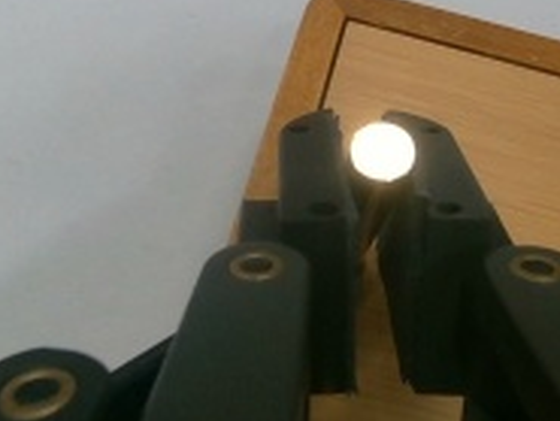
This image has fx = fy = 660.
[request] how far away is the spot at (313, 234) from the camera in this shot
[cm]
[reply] Maybe 8.2 cm.
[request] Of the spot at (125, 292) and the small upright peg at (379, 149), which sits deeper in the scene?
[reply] I'd go with the spot at (125, 292).
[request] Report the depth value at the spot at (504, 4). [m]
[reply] About 0.181 m.
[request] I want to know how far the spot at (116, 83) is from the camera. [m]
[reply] 0.169 m.
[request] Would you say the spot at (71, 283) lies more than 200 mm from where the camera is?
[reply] no
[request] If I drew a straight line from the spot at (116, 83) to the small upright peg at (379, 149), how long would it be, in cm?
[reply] approx 9.4 cm
